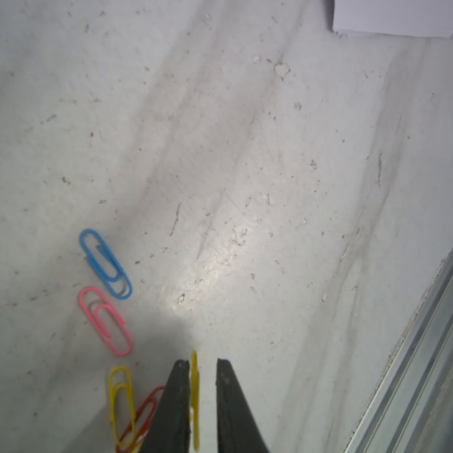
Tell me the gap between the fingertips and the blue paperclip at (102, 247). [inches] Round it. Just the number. 2
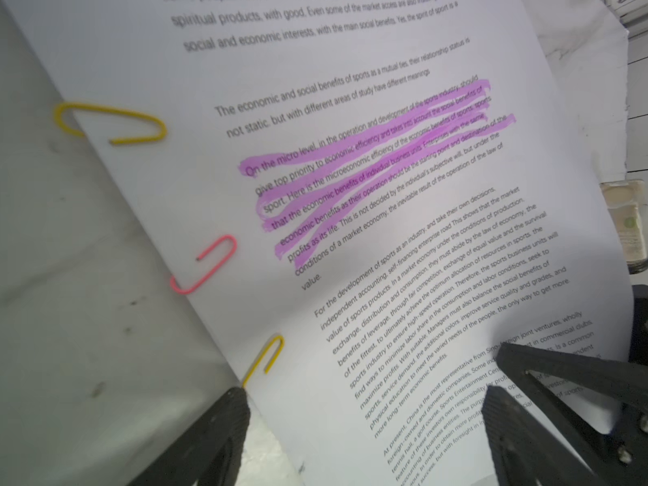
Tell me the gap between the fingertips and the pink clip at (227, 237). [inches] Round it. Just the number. 3
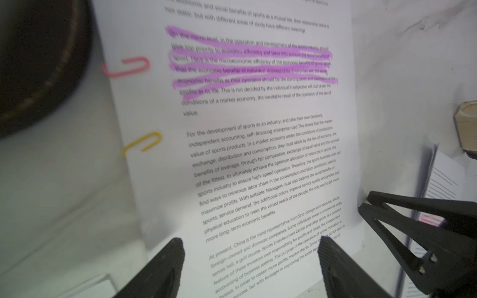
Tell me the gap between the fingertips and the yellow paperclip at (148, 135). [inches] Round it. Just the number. 3
